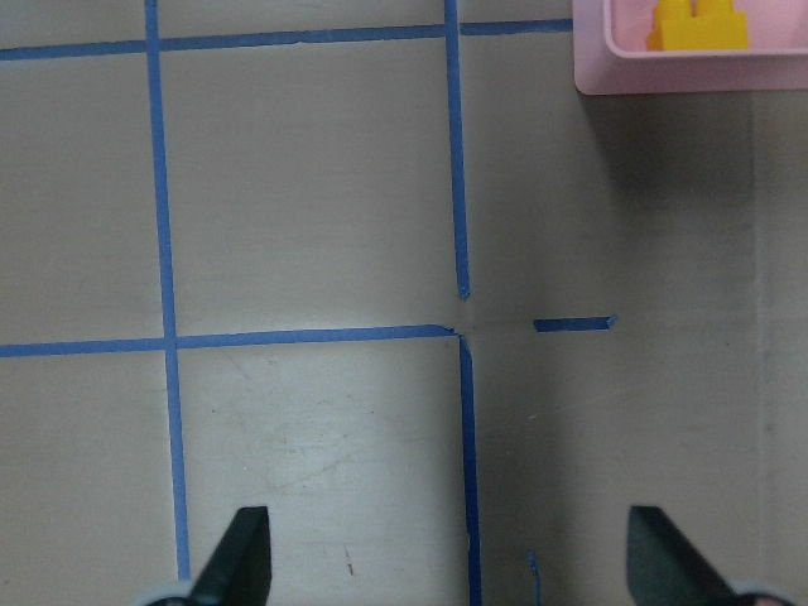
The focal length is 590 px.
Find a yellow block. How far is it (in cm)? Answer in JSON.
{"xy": [716, 28], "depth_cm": 44.0}
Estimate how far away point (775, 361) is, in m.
0.475
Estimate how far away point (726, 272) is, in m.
0.472
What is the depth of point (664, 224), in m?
0.471
